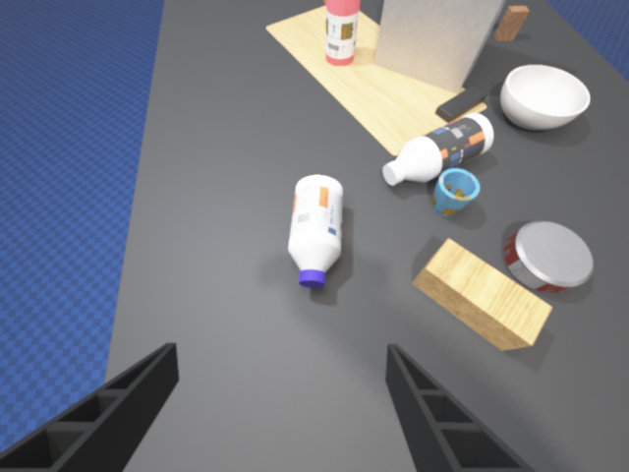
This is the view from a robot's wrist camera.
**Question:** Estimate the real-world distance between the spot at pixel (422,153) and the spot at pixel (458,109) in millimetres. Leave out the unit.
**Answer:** 169

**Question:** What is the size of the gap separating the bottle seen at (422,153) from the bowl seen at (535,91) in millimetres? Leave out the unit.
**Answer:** 79

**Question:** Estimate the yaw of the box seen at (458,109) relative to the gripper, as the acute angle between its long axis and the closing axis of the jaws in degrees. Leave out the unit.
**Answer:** 37

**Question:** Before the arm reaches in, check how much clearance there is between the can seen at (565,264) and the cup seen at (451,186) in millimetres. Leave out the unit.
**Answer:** 66

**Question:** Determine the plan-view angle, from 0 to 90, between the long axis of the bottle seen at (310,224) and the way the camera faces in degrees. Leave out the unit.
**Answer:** 6

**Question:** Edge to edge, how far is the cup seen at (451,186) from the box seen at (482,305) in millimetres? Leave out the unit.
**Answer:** 59

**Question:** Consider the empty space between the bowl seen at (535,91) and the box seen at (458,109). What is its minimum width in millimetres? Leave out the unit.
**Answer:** 22

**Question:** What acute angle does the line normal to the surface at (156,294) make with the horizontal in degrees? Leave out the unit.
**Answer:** 90

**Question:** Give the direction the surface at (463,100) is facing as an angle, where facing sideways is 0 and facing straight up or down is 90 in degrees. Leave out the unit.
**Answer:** 90

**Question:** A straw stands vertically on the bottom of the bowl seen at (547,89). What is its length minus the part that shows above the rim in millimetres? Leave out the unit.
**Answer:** 46

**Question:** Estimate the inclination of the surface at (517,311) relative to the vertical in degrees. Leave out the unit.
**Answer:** 90

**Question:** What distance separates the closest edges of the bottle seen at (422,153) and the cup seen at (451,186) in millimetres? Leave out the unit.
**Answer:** 12

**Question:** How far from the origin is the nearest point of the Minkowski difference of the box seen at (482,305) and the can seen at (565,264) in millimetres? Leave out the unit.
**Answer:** 39

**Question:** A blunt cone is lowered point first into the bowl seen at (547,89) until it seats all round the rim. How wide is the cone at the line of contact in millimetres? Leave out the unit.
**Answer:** 112

